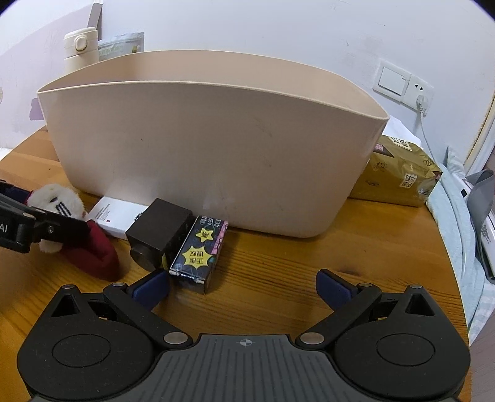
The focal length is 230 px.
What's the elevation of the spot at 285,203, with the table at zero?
Its height is 4.5 centimeters.
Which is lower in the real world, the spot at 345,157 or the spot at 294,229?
It's the spot at 294,229.
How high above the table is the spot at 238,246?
Its height is 0.0 centimeters.
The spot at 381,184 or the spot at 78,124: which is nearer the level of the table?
The spot at 381,184 is lower.
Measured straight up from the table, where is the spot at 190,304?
Its height is 0.0 centimeters.
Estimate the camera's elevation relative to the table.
The camera is at 14.7 centimeters.
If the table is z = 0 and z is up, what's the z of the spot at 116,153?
Its height is 6.6 centimeters.
